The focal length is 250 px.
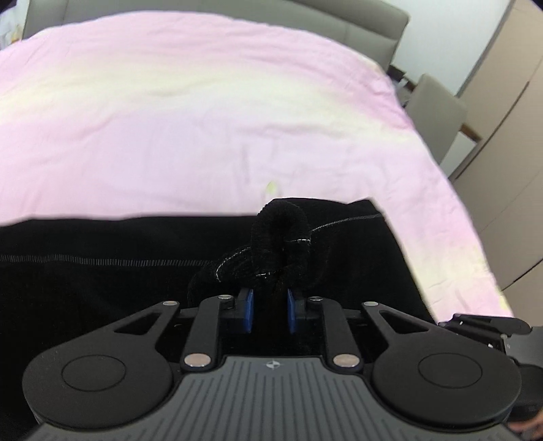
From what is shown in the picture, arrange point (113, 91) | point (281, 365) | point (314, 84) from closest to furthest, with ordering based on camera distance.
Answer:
point (281, 365) < point (113, 91) < point (314, 84)

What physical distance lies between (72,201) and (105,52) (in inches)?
19.14

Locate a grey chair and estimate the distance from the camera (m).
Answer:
(437, 112), 0.930 m

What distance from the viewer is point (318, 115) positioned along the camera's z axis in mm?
542

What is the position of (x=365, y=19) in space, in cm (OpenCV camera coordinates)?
(44.0, -97.2, 85.0)

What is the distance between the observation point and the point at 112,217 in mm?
252

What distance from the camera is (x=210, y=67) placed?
513 millimetres

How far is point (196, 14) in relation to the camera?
1.864ft

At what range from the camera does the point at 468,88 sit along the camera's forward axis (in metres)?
1.248

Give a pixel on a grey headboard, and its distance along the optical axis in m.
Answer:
(305, 20), 0.828 m

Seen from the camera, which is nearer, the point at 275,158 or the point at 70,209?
the point at 70,209

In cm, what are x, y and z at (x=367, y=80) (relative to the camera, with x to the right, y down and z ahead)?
(35.4, -53.5, 79.3)

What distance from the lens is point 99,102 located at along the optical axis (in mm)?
358

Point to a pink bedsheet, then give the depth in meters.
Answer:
(203, 118), 0.410 meters

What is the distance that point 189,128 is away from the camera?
15.14 inches

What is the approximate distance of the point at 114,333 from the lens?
6.4 cm

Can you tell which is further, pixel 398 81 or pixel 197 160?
pixel 398 81

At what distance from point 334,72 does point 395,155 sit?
1.175 ft

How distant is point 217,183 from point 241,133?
5.09 inches

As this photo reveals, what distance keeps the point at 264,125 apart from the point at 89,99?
1.190 feet
